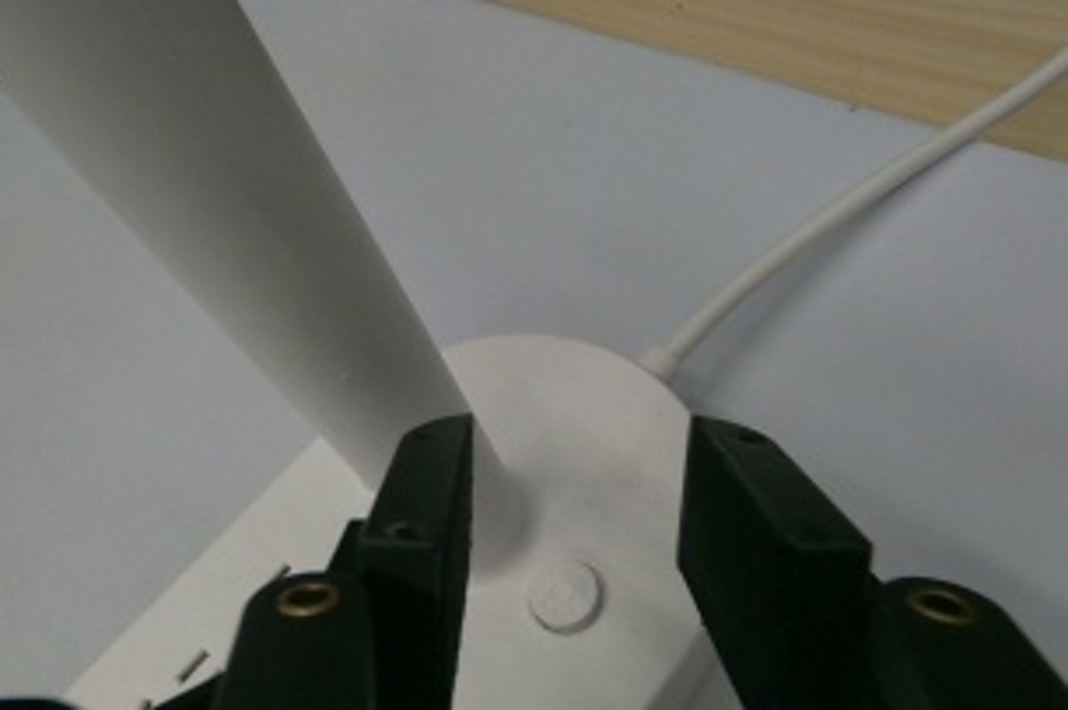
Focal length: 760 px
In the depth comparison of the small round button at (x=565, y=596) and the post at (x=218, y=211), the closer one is the post.
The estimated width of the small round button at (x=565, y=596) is 0.013 meters.
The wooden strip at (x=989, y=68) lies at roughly 0.231 meters from the camera.
